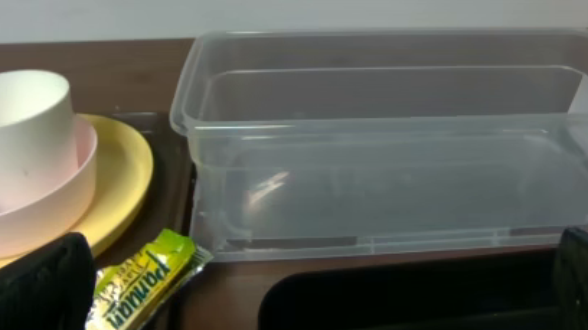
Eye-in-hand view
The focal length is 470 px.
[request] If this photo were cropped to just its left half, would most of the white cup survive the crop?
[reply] yes
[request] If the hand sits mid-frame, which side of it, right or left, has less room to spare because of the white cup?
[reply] left
